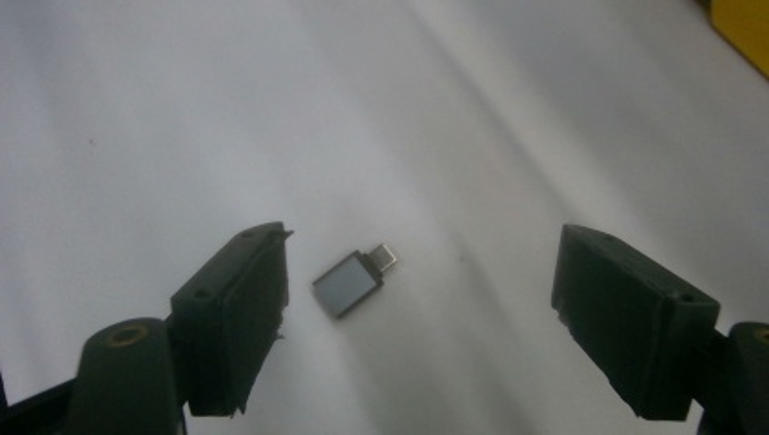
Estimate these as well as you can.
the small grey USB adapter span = 2.8 centimeters
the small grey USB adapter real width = 1.4 centimeters
